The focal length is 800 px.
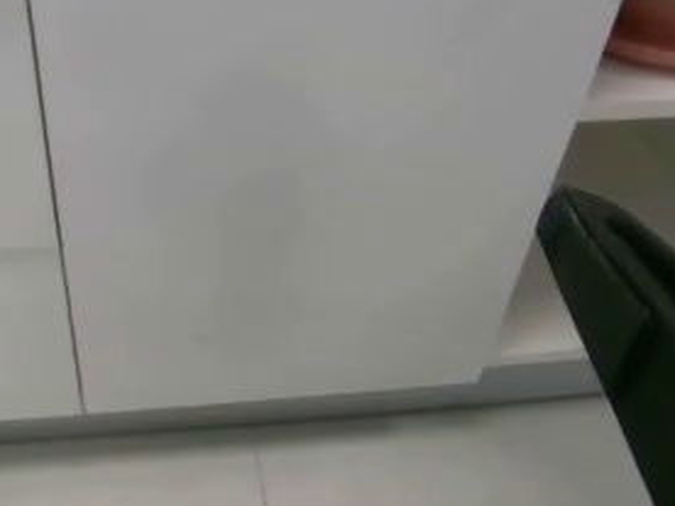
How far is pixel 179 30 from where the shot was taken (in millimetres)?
488

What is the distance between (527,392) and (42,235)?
57.1 centimetres

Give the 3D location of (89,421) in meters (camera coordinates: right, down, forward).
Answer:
(-0.247, 0.169, 0.766)

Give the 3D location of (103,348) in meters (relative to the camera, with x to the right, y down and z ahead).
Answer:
(-0.195, 0.080, 0.646)

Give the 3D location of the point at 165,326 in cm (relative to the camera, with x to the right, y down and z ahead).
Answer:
(-14.2, 6.1, 64.4)

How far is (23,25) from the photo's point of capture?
0.460 meters

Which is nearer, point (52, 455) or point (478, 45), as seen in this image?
point (478, 45)

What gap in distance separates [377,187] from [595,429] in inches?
18.02

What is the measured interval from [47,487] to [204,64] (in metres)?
0.470

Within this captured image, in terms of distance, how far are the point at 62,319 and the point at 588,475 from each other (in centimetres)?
56.1

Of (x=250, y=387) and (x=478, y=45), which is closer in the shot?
(x=478, y=45)

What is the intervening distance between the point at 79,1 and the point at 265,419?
0.506 meters

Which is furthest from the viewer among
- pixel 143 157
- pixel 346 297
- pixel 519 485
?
pixel 519 485

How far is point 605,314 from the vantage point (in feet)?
0.406

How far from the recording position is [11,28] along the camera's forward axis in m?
0.459

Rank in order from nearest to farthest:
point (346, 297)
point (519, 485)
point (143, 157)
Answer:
point (143, 157)
point (346, 297)
point (519, 485)

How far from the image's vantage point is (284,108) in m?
0.542

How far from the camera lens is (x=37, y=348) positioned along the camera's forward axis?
2.066 ft

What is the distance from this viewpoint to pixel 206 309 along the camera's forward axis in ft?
2.108

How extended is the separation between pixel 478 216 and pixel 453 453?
0.319m

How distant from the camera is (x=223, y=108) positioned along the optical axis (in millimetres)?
530

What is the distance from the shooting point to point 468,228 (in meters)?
0.652

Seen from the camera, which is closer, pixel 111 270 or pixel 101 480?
pixel 111 270
